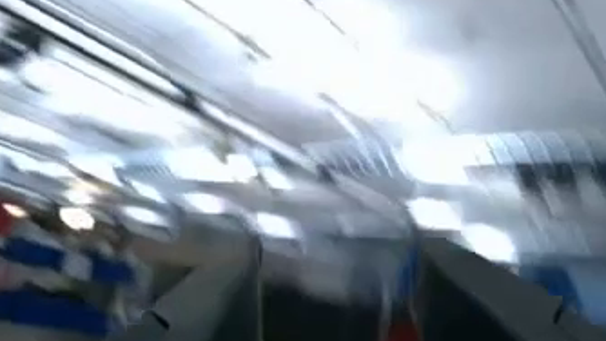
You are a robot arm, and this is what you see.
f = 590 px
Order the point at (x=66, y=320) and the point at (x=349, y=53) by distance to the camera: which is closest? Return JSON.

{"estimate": "point at (x=349, y=53)"}

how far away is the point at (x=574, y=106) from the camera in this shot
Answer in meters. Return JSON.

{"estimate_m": 2.93}

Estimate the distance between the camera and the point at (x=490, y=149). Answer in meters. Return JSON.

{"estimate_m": 3.51}

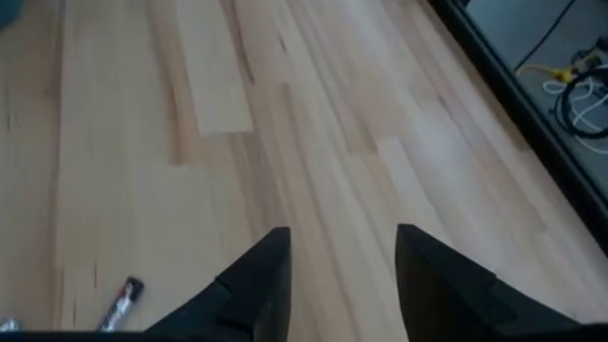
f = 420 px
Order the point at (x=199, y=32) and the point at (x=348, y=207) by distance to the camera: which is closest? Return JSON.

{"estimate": "point at (x=348, y=207)"}

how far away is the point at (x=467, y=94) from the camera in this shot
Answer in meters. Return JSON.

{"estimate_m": 0.41}

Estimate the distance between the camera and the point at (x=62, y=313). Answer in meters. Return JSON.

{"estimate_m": 0.22}

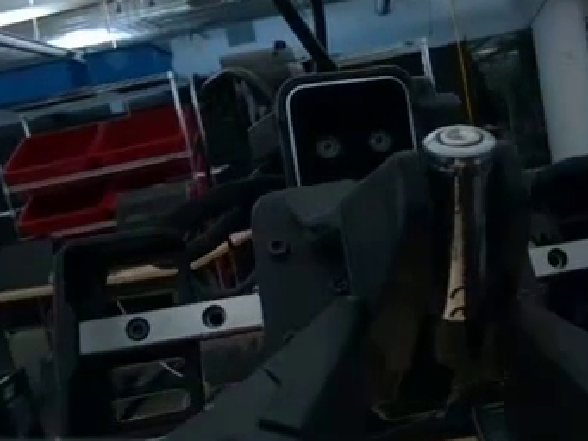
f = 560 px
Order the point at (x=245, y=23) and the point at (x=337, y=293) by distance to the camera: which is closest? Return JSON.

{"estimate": "point at (x=337, y=293)"}

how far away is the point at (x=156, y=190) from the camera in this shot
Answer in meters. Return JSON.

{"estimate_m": 3.36}

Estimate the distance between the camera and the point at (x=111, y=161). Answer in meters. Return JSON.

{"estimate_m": 3.47}

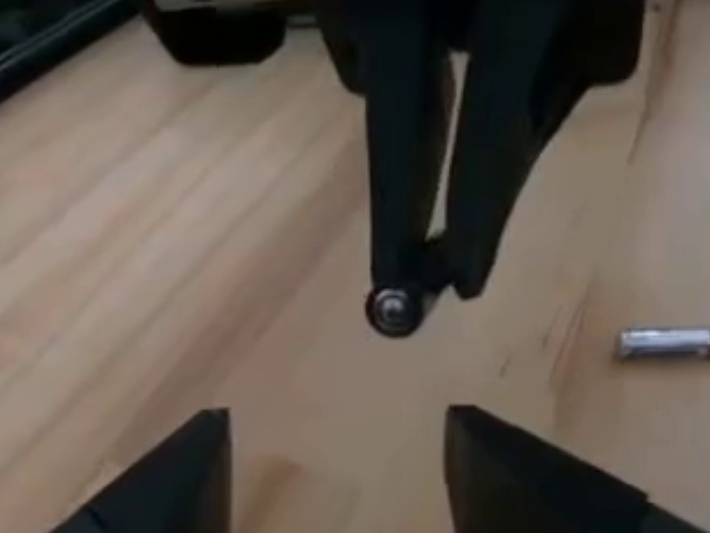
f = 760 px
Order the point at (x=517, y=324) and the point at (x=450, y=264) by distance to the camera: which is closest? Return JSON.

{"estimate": "point at (x=450, y=264)"}

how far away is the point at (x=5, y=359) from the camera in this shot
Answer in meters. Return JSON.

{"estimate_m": 0.30}

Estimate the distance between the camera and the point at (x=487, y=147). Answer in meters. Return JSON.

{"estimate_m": 0.15}

